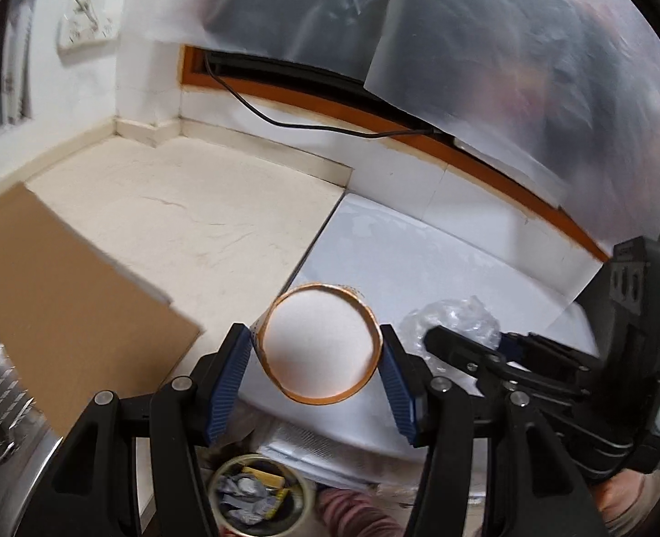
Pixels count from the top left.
Query: Say the depth of the surface at column 288, row 87. No need to be exact.
Result: 0.43 meters
Query: Report the depth value at the surface at column 431, row 217. No need to be exact.
Result: 0.50 meters
Query: Is the camera closer to the surface at column 459, row 242 than to the surface at column 134, row 197? Return a boolean.
Result: false
Query: what's the real distance the surface at column 298, row 280 to the surface at column 459, row 242
No need to be exact.
Result: 0.34 meters
Query: Let me know the depth of the surface at column 361, row 121. No need to be exact.
Result: 0.43 meters
Query: the camera and the surface at column 298, row 280 more than 0.76 meters apart? Return a boolean.
Result: false
Query: I want to know how far the surface at column 316, row 257 is from the camera. No need to be exact.
Result: 0.36 meters
